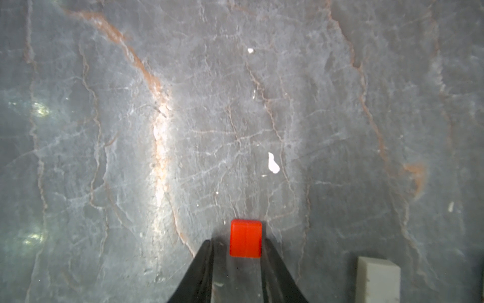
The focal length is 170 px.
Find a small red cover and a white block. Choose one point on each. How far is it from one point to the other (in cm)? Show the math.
Small red cover: pixel (246, 237), depth ≈ 9.2 cm
White block: pixel (378, 279), depth ≈ 8.9 cm
Difference across the image ≈ 7.2 cm
Depth difference = 9.2 - 8.9 = 0.3 cm
Total distance = √(difference across the image² + depth difference²) = √(7.2² + 0.3²) = 7.2 cm
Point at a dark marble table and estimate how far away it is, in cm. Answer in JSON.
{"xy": [236, 118], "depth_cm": 10.1}
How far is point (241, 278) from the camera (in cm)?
9.7
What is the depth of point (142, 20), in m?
0.104
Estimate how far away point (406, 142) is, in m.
0.099
